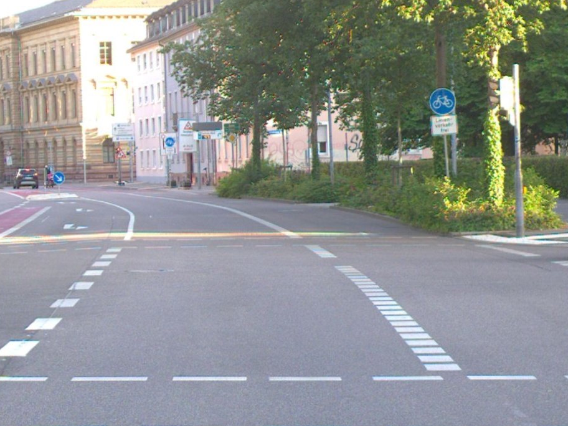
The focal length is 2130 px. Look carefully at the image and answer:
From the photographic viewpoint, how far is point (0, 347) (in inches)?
707

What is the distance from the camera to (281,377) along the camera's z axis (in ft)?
51.1

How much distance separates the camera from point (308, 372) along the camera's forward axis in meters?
15.8

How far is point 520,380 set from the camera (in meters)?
15.1

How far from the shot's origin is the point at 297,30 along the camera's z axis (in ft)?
219

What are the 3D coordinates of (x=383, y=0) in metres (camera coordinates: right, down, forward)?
(2.12, -4.50, 45.50)

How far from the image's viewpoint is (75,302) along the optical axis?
23.7 metres

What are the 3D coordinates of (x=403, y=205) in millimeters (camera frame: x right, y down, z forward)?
(3231, -210, 57770)

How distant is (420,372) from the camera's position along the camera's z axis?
620 inches

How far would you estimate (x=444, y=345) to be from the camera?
18064 mm

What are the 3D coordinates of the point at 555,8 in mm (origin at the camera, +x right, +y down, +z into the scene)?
(5916, -4428, 46485)

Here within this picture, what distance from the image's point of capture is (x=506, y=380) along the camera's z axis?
49.7 feet
